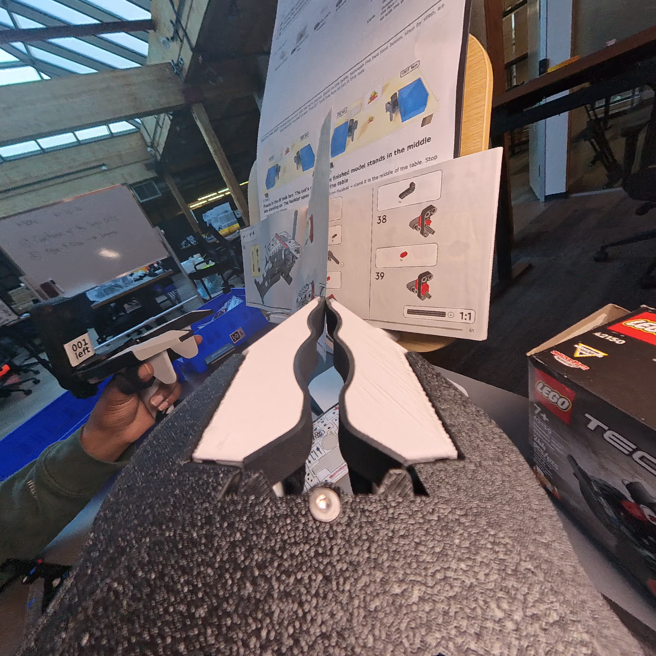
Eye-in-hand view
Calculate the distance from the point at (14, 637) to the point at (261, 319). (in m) 0.638
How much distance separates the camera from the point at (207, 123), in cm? 492.3
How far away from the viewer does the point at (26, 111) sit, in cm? 365.1
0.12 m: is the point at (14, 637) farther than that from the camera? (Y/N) Y
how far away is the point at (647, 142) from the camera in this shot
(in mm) 1437
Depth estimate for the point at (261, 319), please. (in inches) 31.7
